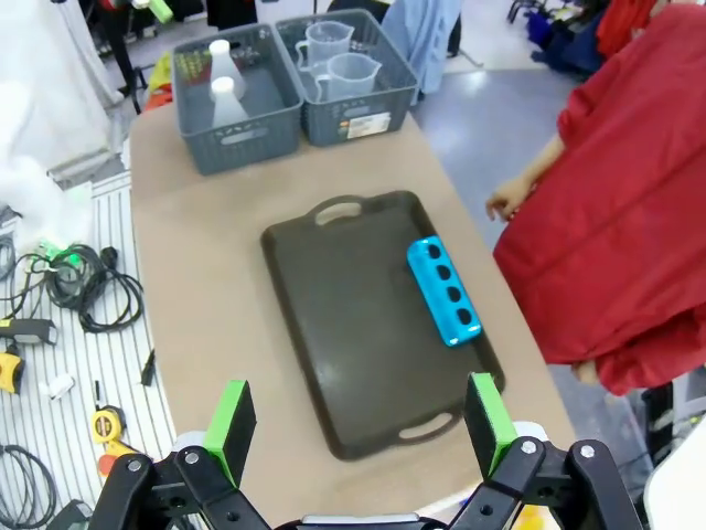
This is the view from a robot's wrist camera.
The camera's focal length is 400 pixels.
| depth reading for the flasks at (226, 94) | 64 centimeters |
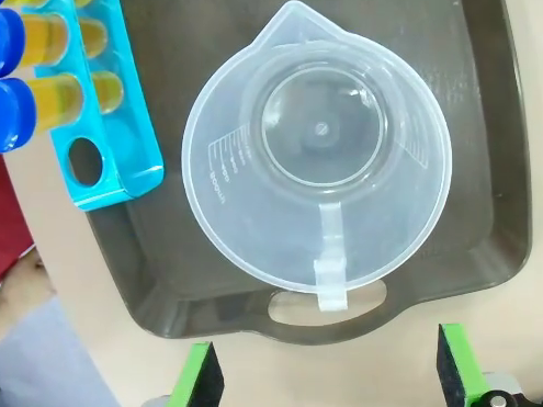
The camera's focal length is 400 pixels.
| depth reading for pixel (237, 23) | 23 centimeters |
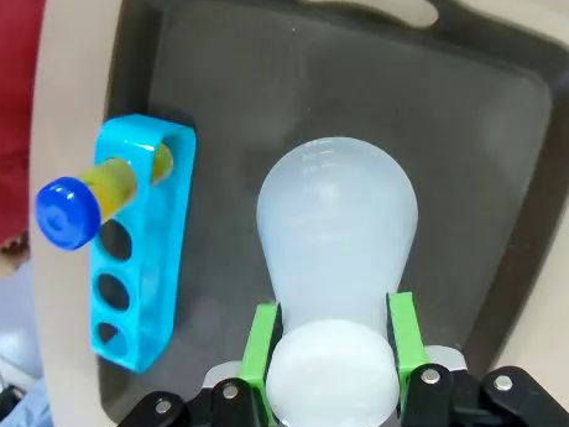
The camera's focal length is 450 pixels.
| depth reading for the blue rack at (134, 240) | 25 centimeters |
